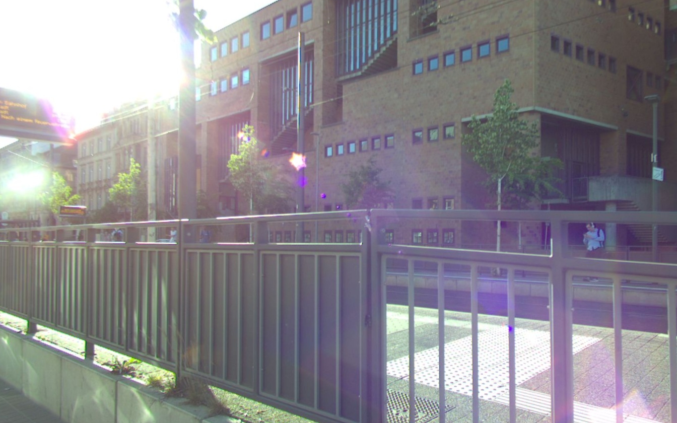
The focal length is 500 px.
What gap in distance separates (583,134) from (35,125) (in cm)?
3320

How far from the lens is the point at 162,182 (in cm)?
5729

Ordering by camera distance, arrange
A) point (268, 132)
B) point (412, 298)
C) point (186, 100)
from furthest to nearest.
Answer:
point (268, 132) > point (412, 298) > point (186, 100)

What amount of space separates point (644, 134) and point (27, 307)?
3748 cm

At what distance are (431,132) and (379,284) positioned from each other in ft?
66.3

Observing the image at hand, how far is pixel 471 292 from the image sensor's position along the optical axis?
12.4 meters

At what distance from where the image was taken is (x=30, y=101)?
30.1ft

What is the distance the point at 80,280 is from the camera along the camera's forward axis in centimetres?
398

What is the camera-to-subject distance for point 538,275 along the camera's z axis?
46.4 feet

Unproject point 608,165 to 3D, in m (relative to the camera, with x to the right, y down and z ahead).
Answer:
(17.68, -2.95, 31.87)

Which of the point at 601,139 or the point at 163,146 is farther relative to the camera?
the point at 163,146

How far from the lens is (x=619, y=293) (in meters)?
10.0

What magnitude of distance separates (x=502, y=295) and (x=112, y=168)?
6468 cm

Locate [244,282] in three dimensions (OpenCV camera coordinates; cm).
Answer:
(-302, 225, 1646)

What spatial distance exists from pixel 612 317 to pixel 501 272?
5948 mm

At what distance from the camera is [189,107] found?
3225 millimetres

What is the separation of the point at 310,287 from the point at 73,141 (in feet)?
23.6

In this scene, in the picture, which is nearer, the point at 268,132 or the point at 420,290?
the point at 420,290

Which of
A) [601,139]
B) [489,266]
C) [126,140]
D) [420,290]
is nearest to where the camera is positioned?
[420,290]

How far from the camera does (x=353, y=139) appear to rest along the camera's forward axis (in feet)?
120

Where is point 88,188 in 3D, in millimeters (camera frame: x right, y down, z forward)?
(-34708, -3026, 72756)

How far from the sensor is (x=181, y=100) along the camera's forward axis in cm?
323

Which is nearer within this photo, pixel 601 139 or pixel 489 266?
pixel 489 266
